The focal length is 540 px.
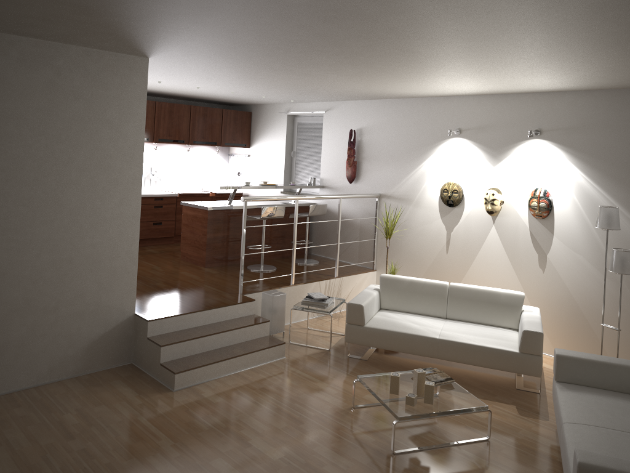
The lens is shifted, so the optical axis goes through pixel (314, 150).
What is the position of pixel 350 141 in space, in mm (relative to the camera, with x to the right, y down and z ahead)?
(516, -127, 7720)

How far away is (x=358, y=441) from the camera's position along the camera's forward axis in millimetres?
3792

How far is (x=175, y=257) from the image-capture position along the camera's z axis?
7.51 meters

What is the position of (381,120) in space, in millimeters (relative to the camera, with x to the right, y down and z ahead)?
(922, -411, 7444)

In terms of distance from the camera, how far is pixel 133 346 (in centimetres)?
495

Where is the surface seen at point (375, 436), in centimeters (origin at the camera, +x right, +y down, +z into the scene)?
(44, 205, 387)

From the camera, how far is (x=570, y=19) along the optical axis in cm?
291

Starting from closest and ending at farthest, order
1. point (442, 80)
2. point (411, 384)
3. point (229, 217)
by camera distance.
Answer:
1. point (411, 384)
2. point (442, 80)
3. point (229, 217)

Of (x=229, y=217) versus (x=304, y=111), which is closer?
(x=229, y=217)

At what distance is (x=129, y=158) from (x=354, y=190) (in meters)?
3.69

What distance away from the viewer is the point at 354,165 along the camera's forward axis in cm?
768

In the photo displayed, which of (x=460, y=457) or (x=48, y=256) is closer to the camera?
(x=460, y=457)

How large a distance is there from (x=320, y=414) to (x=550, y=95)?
3981 millimetres

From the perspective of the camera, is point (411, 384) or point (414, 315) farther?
point (414, 315)

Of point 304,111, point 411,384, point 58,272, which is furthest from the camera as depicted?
point 304,111

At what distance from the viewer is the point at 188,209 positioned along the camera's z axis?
24.0 feet

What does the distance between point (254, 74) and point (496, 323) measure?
3.51 m

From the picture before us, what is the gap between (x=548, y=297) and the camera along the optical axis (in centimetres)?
573

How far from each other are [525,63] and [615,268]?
2006mm

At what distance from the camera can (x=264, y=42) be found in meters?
3.97

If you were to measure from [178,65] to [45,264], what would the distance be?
217 centimetres

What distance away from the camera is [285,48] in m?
4.14

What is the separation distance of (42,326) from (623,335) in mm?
5280
